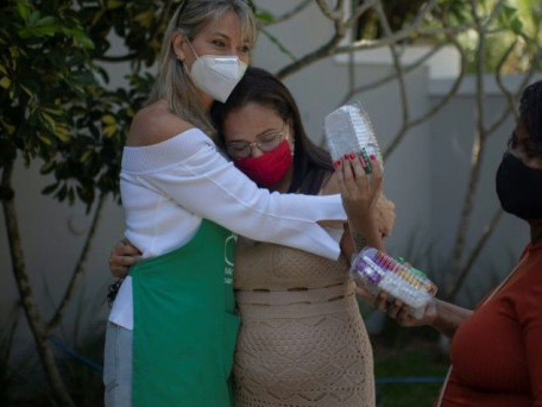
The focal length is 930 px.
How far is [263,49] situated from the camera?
696 centimetres

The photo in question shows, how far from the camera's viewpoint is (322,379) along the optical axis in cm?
261

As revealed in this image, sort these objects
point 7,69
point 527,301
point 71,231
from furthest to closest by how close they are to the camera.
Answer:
point 71,231 > point 7,69 > point 527,301

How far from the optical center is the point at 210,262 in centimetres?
256

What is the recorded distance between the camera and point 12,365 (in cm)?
539

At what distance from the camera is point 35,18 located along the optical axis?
3313mm

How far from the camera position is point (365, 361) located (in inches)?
107

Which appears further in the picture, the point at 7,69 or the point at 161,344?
the point at 7,69

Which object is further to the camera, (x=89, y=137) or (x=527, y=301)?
(x=89, y=137)

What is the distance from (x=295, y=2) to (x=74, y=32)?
12.8 ft

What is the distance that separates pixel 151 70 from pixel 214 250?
3.74 meters

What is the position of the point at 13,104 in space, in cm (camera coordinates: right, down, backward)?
(-123, -47, -450)

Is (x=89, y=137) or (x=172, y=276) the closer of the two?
(x=172, y=276)

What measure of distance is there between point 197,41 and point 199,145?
36 centimetres

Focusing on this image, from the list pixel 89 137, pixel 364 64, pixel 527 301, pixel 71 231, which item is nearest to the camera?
pixel 527 301

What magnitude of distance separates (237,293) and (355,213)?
488 millimetres

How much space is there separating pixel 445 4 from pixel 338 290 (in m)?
4.26

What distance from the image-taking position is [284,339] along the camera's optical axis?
8.54 feet

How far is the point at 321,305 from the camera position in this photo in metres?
2.65

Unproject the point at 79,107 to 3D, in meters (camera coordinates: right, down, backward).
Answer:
(-0.83, -0.42, -4.09)

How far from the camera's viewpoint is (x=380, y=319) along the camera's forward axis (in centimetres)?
740

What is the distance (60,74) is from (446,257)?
5.52 metres

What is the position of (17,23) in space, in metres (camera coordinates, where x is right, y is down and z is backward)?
(-0.90, -0.64, -3.35)
